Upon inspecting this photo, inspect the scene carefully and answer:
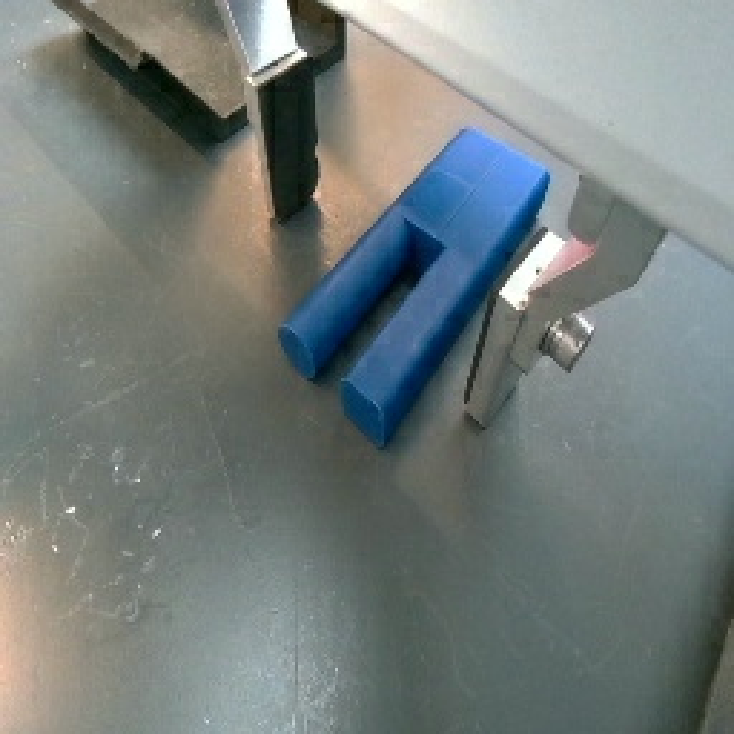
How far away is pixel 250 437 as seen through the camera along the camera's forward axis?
127 mm

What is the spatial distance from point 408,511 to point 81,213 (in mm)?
149

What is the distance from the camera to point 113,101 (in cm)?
20.6

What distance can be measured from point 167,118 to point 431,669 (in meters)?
0.20

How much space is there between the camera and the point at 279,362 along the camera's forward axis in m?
0.14

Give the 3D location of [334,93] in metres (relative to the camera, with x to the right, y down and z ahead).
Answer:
(-0.012, -0.097, 0.210)

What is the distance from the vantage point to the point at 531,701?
97mm

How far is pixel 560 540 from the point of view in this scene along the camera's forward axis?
4.47 inches

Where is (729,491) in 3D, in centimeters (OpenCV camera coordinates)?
(10.1, 2.5, 12.0)

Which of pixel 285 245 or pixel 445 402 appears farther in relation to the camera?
pixel 285 245

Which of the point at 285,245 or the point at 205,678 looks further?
the point at 285,245

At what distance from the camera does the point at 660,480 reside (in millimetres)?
121

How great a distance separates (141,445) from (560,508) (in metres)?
0.12

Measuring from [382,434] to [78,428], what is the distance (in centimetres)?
8.7

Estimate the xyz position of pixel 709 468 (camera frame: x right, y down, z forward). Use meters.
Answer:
(0.097, 0.021, 0.123)

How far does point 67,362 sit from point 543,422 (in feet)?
0.48

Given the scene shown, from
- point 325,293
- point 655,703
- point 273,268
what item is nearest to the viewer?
point 655,703

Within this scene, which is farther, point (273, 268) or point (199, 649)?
point (273, 268)

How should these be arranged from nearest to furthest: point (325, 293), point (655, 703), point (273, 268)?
1. point (655, 703)
2. point (325, 293)
3. point (273, 268)

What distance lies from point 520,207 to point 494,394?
5.5 cm

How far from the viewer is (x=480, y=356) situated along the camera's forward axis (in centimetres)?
12.2

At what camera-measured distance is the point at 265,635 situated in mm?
103

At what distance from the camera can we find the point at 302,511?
117 millimetres
